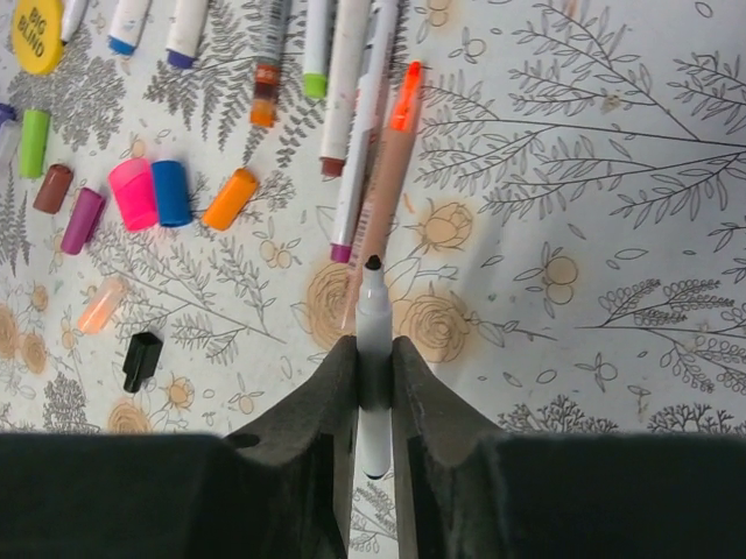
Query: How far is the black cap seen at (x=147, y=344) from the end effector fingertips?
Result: I estimate 170 mm.
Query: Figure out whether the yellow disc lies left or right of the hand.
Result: I'm going with left.
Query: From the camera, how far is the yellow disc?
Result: Somewhere near 301 mm.
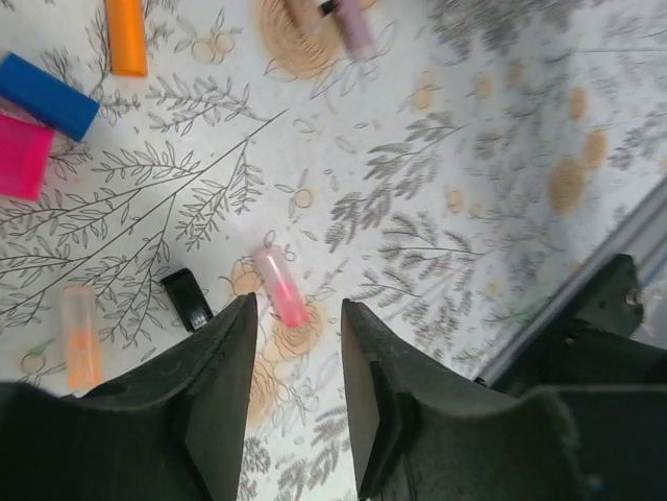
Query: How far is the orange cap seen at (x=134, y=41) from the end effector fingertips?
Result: I estimate 116 mm.
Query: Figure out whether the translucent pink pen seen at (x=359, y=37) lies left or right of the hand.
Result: I'm going with right.
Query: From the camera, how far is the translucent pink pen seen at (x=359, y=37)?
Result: Somewhere near 217 mm.
